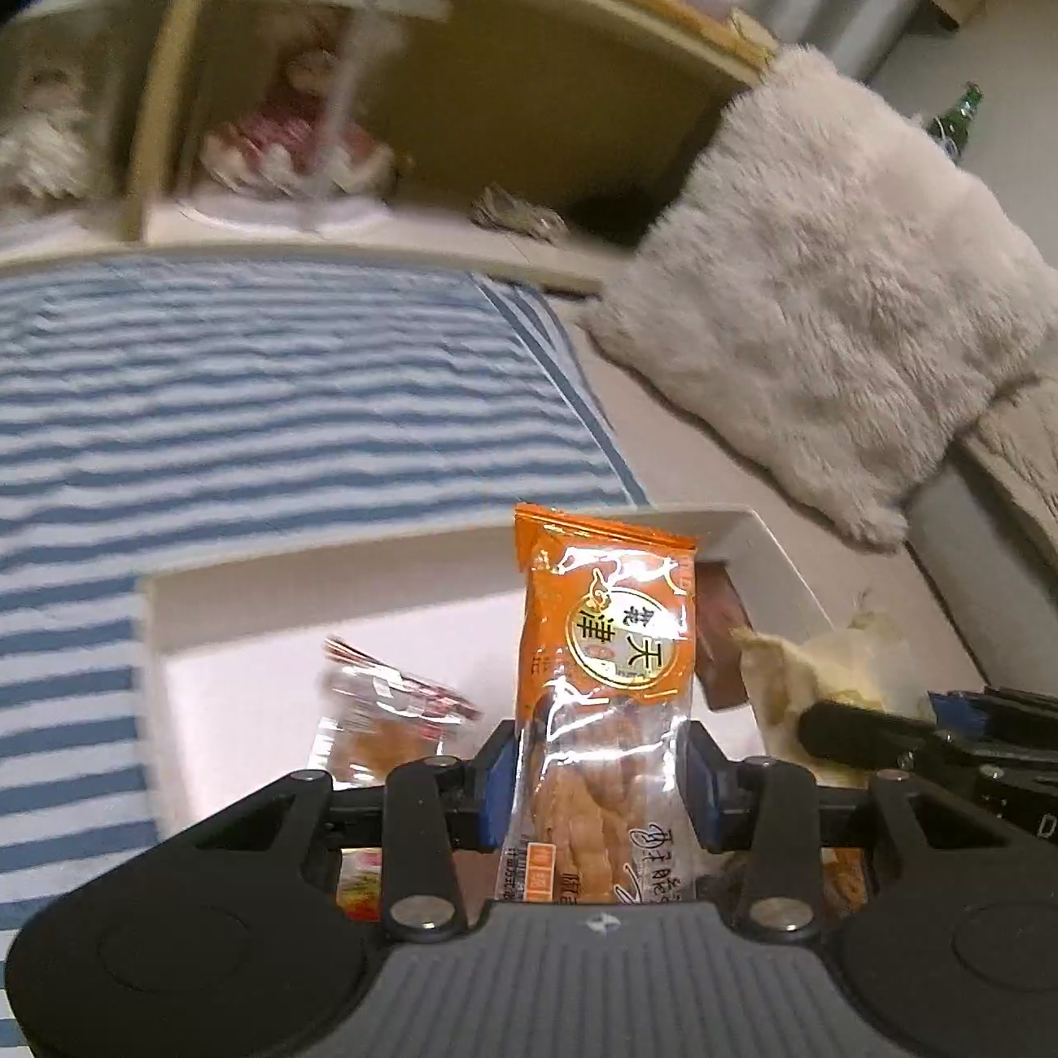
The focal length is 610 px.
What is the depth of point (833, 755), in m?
0.171
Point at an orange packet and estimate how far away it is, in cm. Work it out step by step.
Location: (612, 652)
Edges: (516, 702), (689, 710)
Span in the image = √((689 - 516)² + (710 - 702)²) = 173 px
Actual span ≈ 4.3 cm
Depth = focal length × actual span / span in the image = 610 × 4.3 / 173 = 15.2 cm
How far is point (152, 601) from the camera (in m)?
0.178
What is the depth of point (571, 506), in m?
0.361
